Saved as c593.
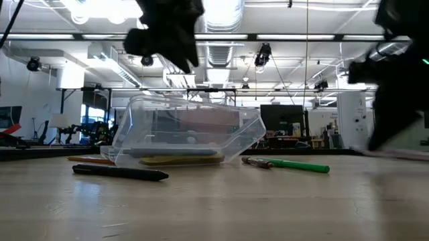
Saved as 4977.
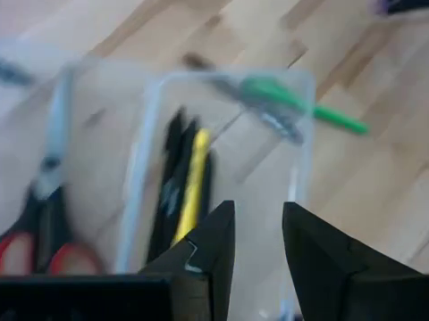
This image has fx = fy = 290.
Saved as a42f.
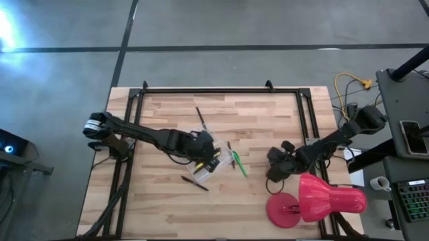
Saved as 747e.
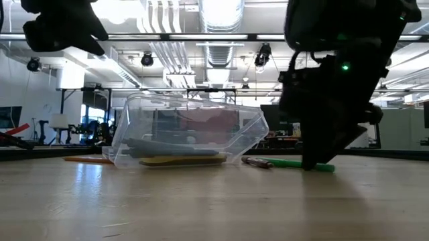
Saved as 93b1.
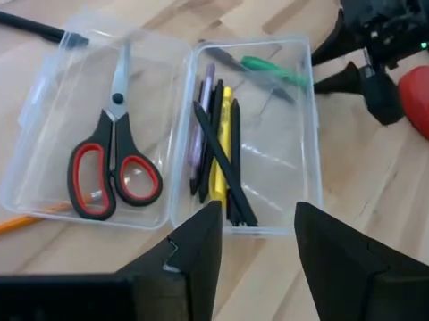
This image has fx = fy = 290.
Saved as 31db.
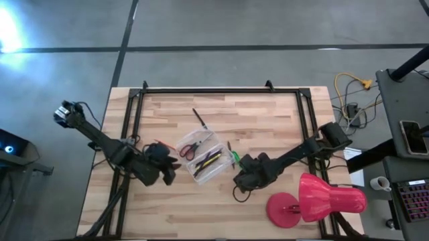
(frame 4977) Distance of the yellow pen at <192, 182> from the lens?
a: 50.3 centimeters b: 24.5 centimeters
b
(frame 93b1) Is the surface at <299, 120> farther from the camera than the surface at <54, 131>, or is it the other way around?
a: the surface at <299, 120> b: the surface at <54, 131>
a
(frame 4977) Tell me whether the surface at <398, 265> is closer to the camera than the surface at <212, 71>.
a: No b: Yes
b
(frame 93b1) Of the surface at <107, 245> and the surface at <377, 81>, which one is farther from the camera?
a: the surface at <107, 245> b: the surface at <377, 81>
b
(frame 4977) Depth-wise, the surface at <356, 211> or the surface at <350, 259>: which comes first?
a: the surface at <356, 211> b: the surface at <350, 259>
b
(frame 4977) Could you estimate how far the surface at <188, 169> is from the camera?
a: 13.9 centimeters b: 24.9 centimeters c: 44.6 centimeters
b
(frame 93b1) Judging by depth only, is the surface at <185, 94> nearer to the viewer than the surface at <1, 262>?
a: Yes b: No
b
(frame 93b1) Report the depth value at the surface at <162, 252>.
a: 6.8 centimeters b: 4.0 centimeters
a
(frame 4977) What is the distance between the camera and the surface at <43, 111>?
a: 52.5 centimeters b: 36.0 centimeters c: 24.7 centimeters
c
